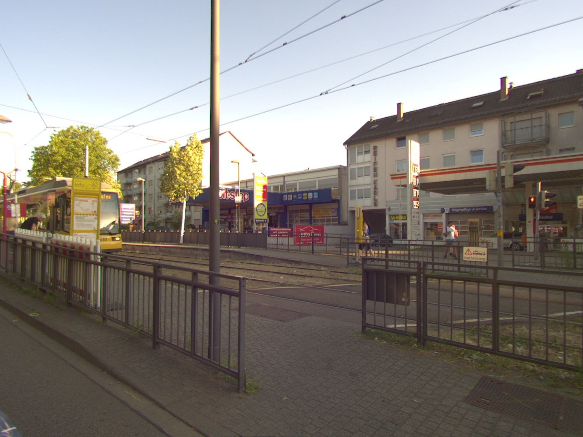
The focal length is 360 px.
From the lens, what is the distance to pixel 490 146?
34.7m

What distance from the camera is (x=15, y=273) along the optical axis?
798cm

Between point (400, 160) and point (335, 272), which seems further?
point (400, 160)

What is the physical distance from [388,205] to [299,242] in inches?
440

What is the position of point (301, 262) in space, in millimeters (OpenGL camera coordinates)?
(354, -1590, -13526)

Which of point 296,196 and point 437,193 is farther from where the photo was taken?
point 296,196

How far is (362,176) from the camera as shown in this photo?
43373 mm

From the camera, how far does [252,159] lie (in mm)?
68994

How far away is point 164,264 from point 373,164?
3232 centimetres

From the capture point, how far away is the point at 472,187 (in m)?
27.8

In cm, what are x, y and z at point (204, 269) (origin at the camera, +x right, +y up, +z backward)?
(-305, -175, -1265)

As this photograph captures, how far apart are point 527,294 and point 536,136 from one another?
30546mm

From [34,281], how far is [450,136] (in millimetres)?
37706

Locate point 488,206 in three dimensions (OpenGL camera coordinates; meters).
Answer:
(18.02, 1.06, -34.71)

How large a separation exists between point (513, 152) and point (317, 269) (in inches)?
1132

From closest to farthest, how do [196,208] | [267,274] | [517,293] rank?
[517,293] < [267,274] < [196,208]

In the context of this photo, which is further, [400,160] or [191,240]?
[400,160]

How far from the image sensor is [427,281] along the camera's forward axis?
970cm

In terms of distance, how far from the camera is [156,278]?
9760 millimetres

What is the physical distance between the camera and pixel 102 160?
53538mm

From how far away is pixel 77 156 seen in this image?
165ft

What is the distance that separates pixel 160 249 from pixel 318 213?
2843 centimetres

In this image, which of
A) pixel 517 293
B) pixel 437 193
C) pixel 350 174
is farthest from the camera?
pixel 350 174
